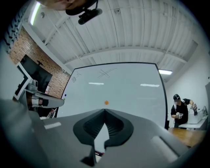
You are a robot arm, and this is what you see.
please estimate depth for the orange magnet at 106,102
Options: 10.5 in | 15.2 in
15.2 in

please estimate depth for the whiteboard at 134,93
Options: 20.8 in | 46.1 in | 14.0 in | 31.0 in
14.0 in

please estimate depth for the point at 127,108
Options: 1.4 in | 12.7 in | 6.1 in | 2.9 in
12.7 in

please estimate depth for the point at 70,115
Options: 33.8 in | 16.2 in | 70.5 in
16.2 in

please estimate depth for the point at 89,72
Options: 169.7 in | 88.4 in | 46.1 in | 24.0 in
24.0 in

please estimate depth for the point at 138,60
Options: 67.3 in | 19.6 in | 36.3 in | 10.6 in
67.3 in

